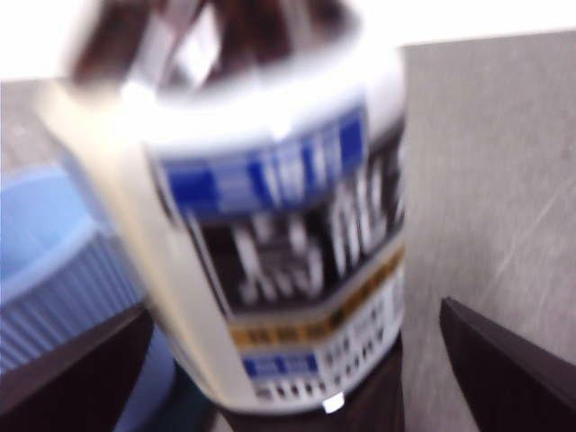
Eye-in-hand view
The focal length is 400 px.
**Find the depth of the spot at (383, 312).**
About 11.3 cm from the camera.

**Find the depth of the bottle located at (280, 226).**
About 7.4 cm from the camera.

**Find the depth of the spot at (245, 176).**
About 6.7 cm from the camera.

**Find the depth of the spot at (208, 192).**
About 6.8 cm from the camera.

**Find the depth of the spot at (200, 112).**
About 6.4 cm from the camera.

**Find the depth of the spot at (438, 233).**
About 26.4 cm from the camera.

